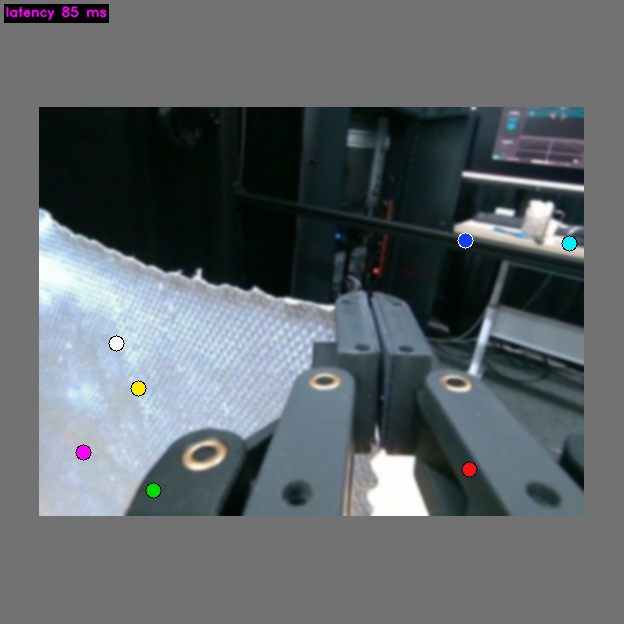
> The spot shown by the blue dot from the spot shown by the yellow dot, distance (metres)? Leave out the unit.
0.962
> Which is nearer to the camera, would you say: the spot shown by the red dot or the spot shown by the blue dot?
spot shown by the red dot
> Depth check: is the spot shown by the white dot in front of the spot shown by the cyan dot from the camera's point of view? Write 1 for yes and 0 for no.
1
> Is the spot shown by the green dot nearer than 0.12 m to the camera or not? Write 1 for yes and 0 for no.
1
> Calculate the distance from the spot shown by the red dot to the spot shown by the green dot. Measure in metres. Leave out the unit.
0.044
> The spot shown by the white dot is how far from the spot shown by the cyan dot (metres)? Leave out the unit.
1.216
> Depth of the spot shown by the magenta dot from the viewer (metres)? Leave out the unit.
0.207
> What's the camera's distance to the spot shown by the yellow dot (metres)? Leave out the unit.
0.182
